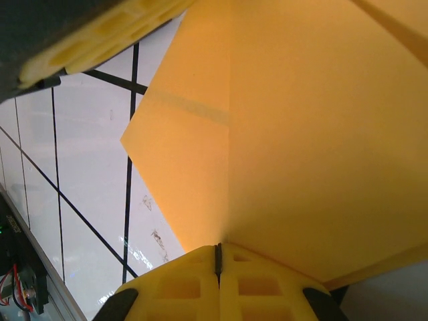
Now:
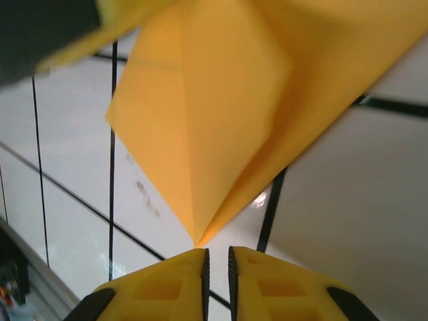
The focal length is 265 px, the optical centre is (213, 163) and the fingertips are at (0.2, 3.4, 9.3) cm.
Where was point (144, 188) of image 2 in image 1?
[161, 241]
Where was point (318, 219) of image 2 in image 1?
out of view
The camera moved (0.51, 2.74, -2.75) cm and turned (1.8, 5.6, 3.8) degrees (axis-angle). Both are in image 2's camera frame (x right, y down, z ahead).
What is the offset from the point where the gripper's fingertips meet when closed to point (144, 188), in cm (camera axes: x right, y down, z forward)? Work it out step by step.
In image 1: (161, 241)
Lens distortion: small
Without the rotation = (161, 241) rotated by (-1.8, -5.6, -3.8) degrees = (139, 256)
Parallax in y = 256 - 188 = 68 px
Pixels from centre = 256 - 163 = 93 px
Depth = (focal length * move down - pixels from centre * move ahead) / parallax = (265 * 2.74 - 93 * (-2.75)) / 68 = (726.1 - (-255.75)) / 68 = 981.85 / 68 = 14.4 cm
Right of the camera = (x - centre x) * depth / focal length = (144 - 213) * 14.4 / 265 = -3.7 cm
Down from the camera = (y - centre y) * depth / focal length = (188 - 163) * 14.4 / 265 = 1.4 cm
From the fingertips = (right, down, depth) - fingertips = (-3.7, 1.4, 14.4) - (0.2, 3.4, 9.3) = (-3.9, -2.0, 5.1) cm
Between the fingers? no
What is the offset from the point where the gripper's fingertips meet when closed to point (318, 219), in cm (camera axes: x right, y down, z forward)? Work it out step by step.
In image 1: out of view, so can't triangulate
Estimated depth: about 9.1 cm
Right of the camera = (x - centre x) * depth / focal length = (318 - 213) * 9.1 / 265 = 3.6 cm
Down from the camera = (y - centre y) * depth / focal length = (219 - 163) * 9.1 / 265 = 1.9 cm
From the fingertips = (right, down, depth) - fingertips = (3.6, 1.9, 9.1) - (0.2, 3.4, 9.3) = (3.4, -1.5, -0.2) cm
Between the fingers? maybe
